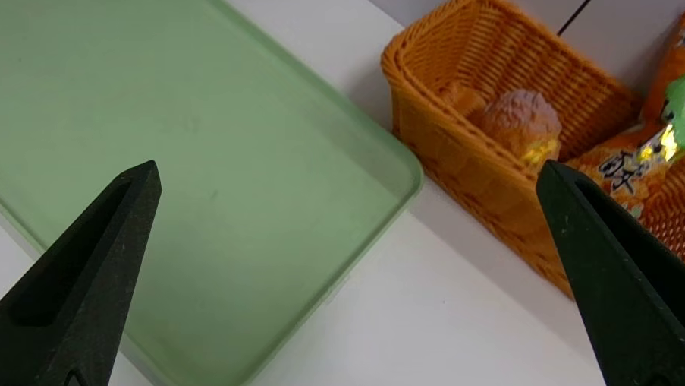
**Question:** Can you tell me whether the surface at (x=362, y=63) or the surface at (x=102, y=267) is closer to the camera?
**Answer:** The surface at (x=102, y=267)

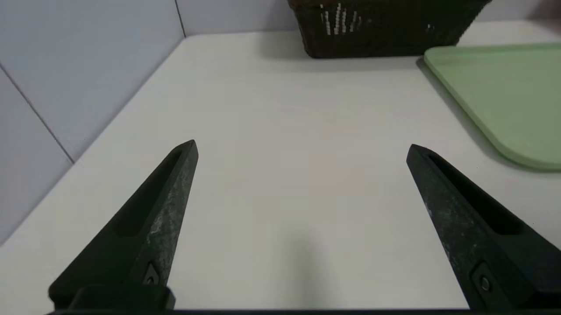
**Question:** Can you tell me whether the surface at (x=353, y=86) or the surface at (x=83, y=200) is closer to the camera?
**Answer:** The surface at (x=83, y=200)

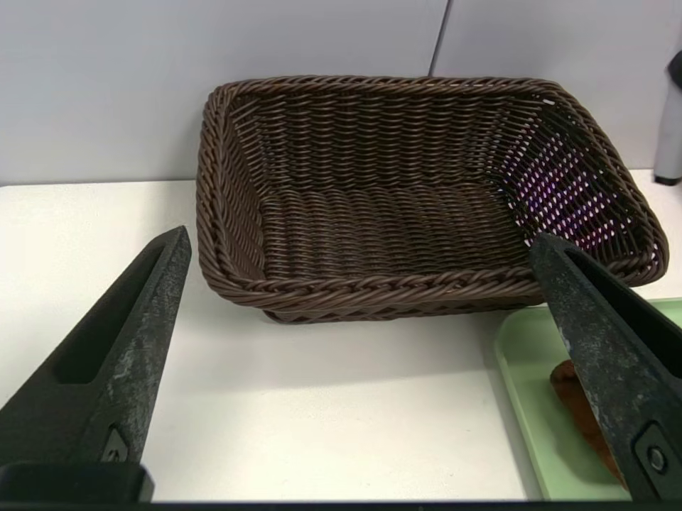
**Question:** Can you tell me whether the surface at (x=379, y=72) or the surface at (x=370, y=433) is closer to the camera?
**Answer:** The surface at (x=370, y=433)

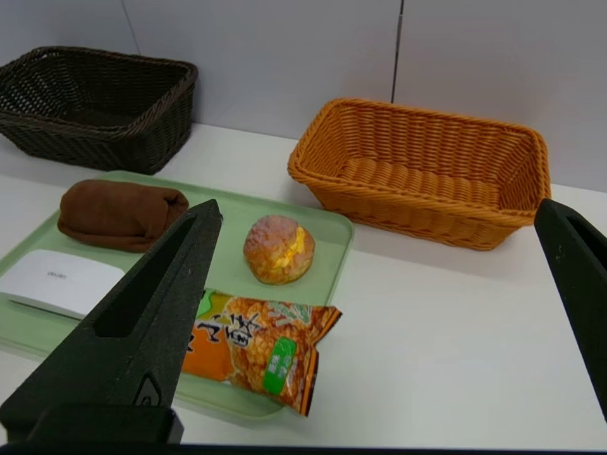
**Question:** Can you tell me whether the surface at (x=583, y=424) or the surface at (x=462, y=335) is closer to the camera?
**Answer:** The surface at (x=583, y=424)

